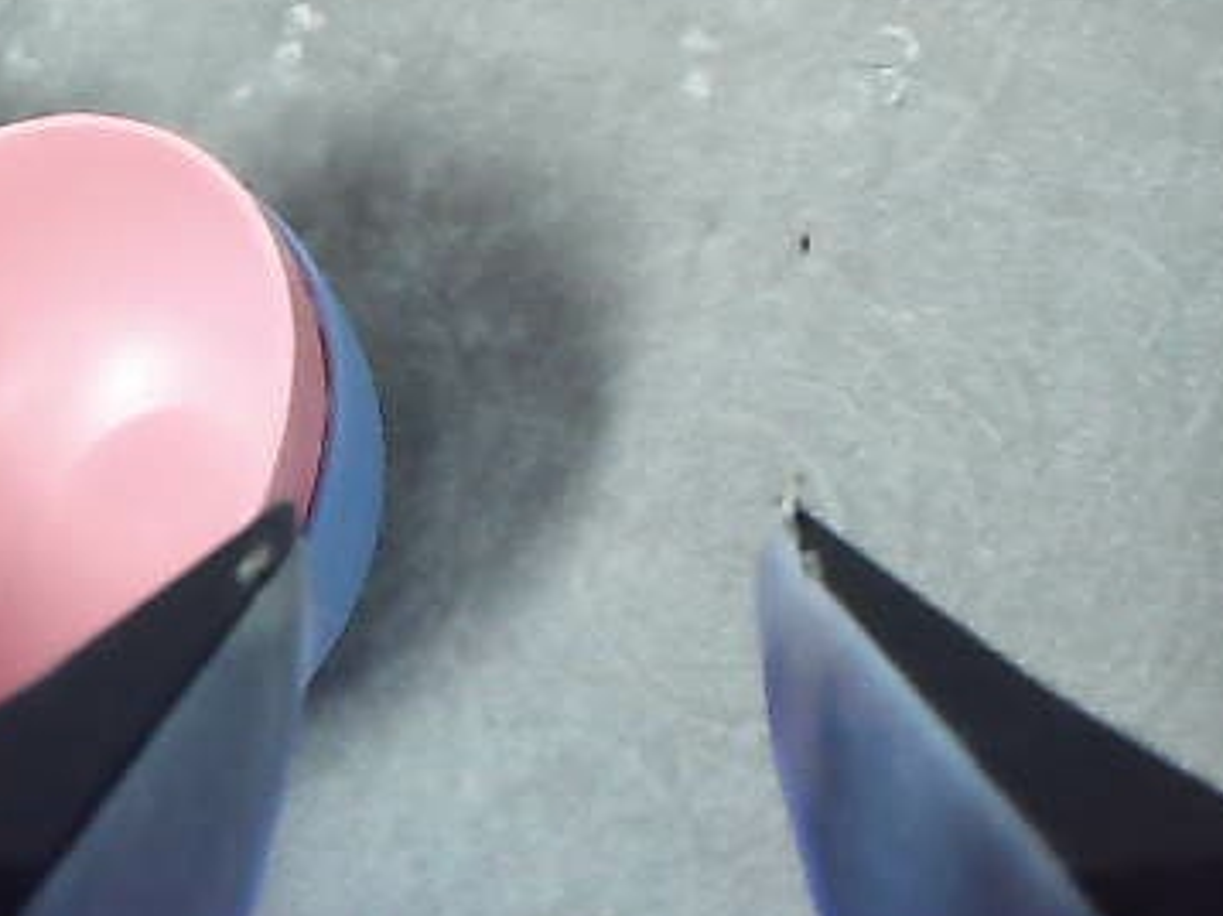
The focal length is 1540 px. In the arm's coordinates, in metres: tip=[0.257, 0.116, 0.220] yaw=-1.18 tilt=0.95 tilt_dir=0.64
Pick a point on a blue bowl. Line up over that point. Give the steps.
Blue bowl: pixel (353, 469)
Spot straight below the gripper: (864, 898)
Error right in the image ~ -0.091 m
Error up in the image ~ 0.079 m
Image right, in the arm's axes = (cos(yaw), sin(yaw)) = (cos(-1.18), sin(-1.18)) = (0.381, -0.925)
Image up, in the arm's axes = (-sin(yaw), cos(yaw)) = (0.925, 0.381)
Move = error right * image right + error up * image up = -0.091 * (0.381, -0.925) + 0.079 * (0.925, 0.381) = (0.038, 0.114) m
Target = tip + move = (0.257, 0.116) + (0.038, 0.114) = (0.295, 0.230) m
Length of the move = sqrt(0.038**2 + 0.114**2) = 0.120 m
Lined up to begin with (within 0.02 m)? 0.120 >= 0.02, so no
